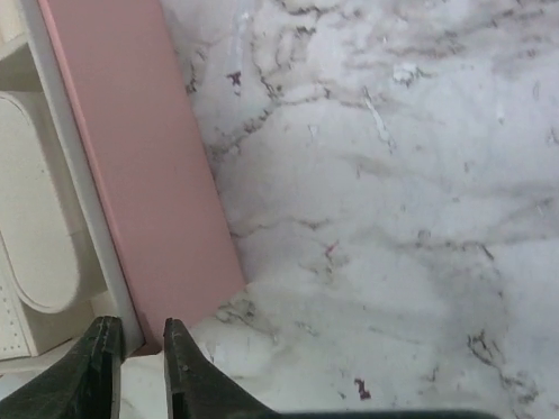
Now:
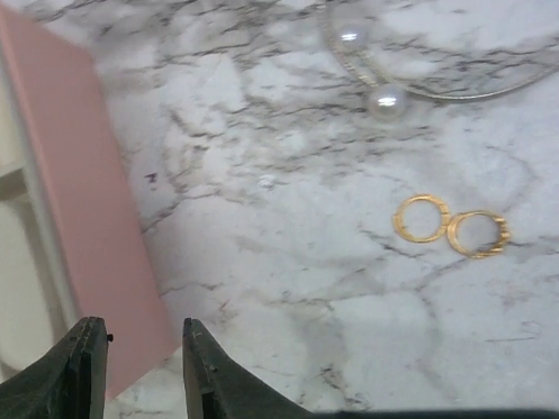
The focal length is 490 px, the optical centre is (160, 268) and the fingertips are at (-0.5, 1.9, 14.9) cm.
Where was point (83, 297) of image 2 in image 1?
[119, 226]
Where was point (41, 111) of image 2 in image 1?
out of view
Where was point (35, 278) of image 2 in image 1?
[53, 194]
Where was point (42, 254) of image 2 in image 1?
[61, 163]
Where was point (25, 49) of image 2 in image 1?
out of view
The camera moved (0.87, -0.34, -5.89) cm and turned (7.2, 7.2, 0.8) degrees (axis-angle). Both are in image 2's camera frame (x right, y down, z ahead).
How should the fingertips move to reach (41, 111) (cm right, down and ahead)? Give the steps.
Same point in image 1: out of view, so can't triangulate
Depth ~ 20.5 cm
Right of the camera = (x - centre x) * depth / focal length = (41 - 160) * 20.5 / 490 = -5.0 cm
Down from the camera = (y - centre y) * depth / focal length = (111 - 268) * 20.5 / 490 = -6.6 cm
From the fingertips = (right, down, depth) - fingertips = (-5.0, -6.6, 20.5) - (-0.5, 1.9, 14.9) = (-4.5, -8.5, 5.6) cm
If I closed now, would that point be between the fingertips? no
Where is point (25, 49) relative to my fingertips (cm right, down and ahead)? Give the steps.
Same point in image 1: out of view, so can't triangulate
Depth ~ 20.7 cm
Right of the camera = (x - centre x) * depth / focal length = (25 - 160) * 20.7 / 490 = -5.7 cm
Down from the camera = (y - centre y) * depth / focal length = (49 - 268) * 20.7 / 490 = -9.3 cm
From the fingertips = (right, down, depth) - fingertips = (-5.7, -9.3, 20.7) - (-0.5, 1.9, 14.9) = (-5.2, -11.2, 5.8) cm
If I closed now, would that point be between the fingertips? no
